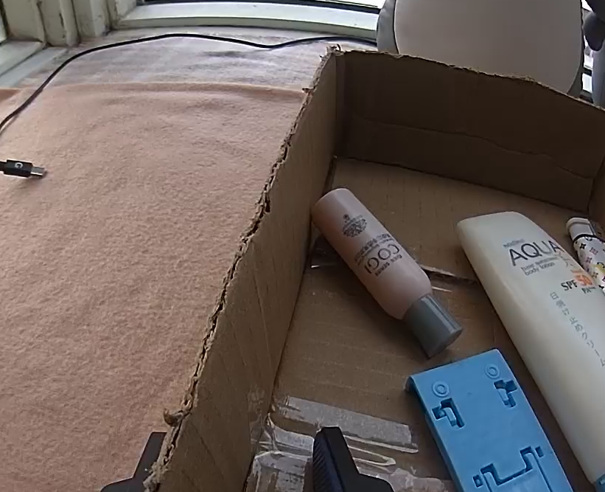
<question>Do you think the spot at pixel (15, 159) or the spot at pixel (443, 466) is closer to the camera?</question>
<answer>The spot at pixel (443, 466) is nearer.</answer>
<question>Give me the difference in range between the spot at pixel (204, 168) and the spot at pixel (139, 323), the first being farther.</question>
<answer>By about 76 mm.</answer>
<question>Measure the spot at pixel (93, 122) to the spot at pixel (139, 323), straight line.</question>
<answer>Around 184 mm.</answer>
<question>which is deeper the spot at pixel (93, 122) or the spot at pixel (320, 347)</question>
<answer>The spot at pixel (93, 122) is the more distant one.</answer>
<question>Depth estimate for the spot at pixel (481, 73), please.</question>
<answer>Maybe 204 mm.</answer>
